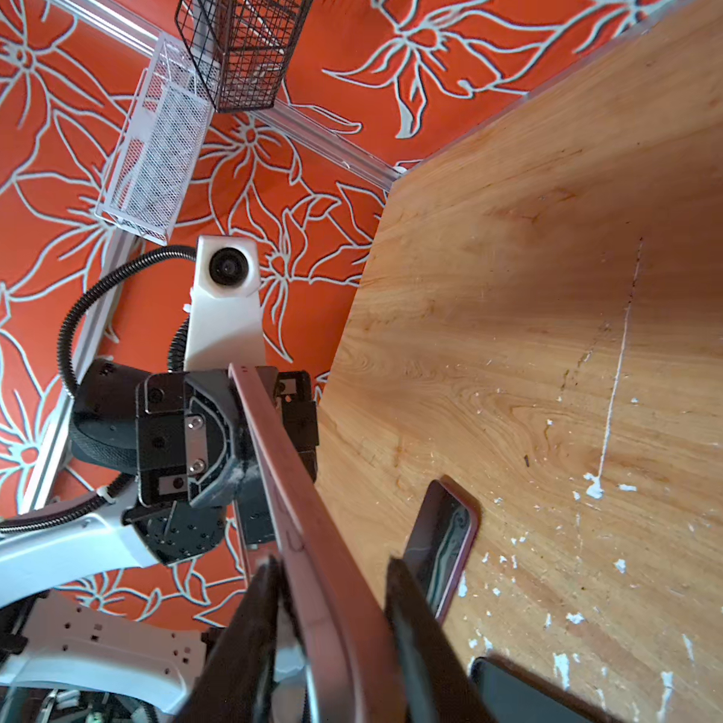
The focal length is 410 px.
the phone at (443, 533) distance (gripper tips) ... 31.6 cm
